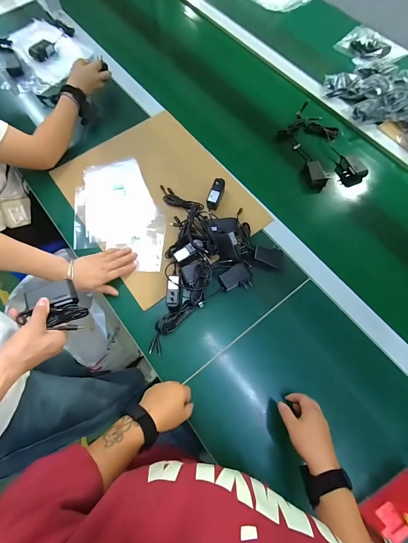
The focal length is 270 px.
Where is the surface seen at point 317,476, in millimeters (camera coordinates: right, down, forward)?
(161, 293, 392)

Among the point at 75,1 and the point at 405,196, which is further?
the point at 75,1

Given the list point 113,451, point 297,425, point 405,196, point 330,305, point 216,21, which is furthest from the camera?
point 216,21

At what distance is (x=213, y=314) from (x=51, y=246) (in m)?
0.592

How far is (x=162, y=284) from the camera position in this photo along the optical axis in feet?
2.110

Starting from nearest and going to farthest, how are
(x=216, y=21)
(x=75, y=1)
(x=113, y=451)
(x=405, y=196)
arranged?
(x=113, y=451)
(x=405, y=196)
(x=216, y=21)
(x=75, y=1)

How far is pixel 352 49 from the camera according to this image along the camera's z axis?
0.949 metres

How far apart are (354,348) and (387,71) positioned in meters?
0.862

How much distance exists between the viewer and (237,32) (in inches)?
41.11

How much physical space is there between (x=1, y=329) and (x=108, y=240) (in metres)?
0.317

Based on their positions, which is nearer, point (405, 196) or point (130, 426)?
point (130, 426)

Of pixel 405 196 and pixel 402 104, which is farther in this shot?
pixel 405 196

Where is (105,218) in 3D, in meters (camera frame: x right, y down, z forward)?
(-0.249, -0.135, 0.695)

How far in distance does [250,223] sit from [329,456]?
1.620 ft

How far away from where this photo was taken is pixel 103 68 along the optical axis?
0.777 meters

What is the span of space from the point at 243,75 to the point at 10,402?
49.29 inches

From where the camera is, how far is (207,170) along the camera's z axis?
2.529ft

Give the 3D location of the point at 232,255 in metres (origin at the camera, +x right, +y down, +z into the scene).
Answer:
(0.063, -0.035, 0.617)

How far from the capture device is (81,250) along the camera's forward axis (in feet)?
2.181

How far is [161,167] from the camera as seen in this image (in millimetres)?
781

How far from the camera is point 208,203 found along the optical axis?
2.236 ft

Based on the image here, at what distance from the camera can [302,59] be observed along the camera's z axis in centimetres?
93.7

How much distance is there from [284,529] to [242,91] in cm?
130.1
